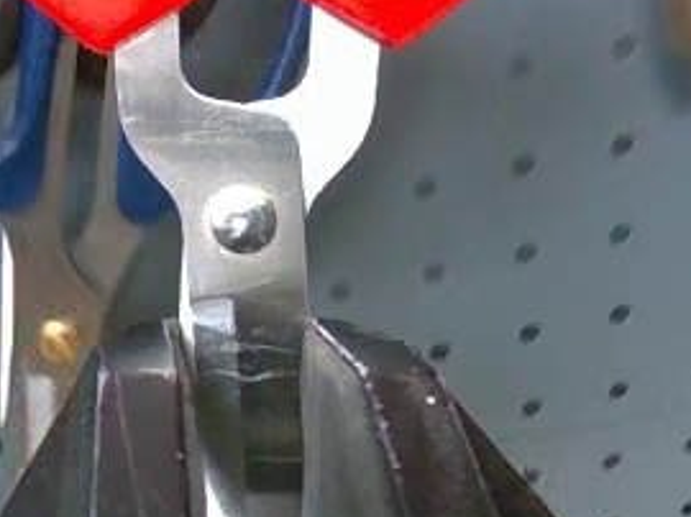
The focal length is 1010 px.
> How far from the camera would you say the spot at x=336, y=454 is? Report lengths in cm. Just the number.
9.3
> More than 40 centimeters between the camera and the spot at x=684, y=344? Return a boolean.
false
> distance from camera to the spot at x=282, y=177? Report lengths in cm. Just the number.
10.5
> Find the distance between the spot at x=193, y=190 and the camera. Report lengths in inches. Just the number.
4.1
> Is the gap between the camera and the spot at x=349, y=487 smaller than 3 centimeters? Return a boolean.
false
